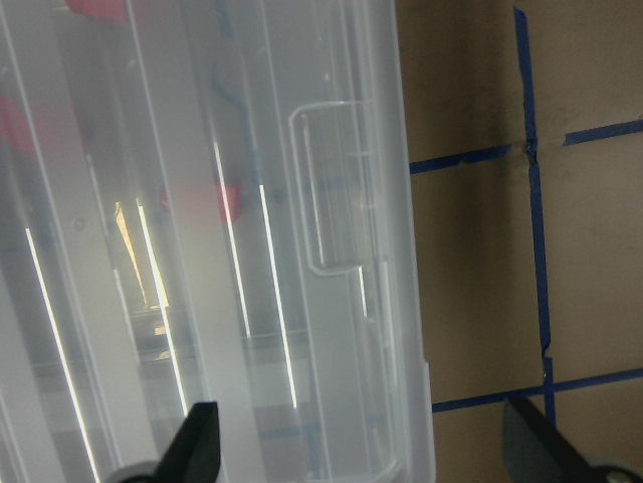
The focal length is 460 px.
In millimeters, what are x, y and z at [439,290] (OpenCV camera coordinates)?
(105, 49, 436)

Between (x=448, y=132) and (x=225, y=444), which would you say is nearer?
(x=225, y=444)

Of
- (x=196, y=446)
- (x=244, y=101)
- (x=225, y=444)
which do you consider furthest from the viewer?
(x=225, y=444)

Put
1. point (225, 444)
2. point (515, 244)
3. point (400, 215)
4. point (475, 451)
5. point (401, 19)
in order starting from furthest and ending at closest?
1. point (475, 451)
2. point (515, 244)
3. point (401, 19)
4. point (225, 444)
5. point (400, 215)

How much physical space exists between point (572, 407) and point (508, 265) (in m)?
0.167

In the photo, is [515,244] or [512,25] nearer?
[512,25]

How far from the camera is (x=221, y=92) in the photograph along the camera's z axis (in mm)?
315

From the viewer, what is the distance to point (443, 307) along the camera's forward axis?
1.445 feet

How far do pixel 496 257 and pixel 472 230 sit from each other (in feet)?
0.113

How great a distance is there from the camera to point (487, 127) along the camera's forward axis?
402 mm

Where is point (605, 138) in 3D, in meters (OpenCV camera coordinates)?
(0.243, -0.087, 0.404)

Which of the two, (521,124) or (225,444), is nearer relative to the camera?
(225,444)

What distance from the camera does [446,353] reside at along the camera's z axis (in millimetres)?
451

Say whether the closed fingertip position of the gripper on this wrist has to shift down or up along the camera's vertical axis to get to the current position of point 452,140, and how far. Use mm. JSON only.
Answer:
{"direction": "up", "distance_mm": 145}

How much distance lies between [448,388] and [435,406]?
0.023m

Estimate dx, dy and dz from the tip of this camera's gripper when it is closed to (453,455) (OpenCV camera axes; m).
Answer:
(0.119, 0.163, 0.317)

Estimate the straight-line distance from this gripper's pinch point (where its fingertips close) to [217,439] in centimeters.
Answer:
4.8

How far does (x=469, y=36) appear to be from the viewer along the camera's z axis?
0.386m

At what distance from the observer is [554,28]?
38.4 centimetres

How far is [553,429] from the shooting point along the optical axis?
12.4cm

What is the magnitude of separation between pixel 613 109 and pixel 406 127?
0.179 metres

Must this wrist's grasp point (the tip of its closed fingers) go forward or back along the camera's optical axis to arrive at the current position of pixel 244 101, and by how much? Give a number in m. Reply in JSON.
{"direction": "forward", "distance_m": 0.157}

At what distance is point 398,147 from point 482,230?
0.627ft

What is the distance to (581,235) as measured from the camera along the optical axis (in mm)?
424

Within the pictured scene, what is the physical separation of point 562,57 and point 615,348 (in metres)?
0.279

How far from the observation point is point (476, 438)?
473mm

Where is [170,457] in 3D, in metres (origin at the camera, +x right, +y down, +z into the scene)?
(-0.038, 0.053, 0.113)
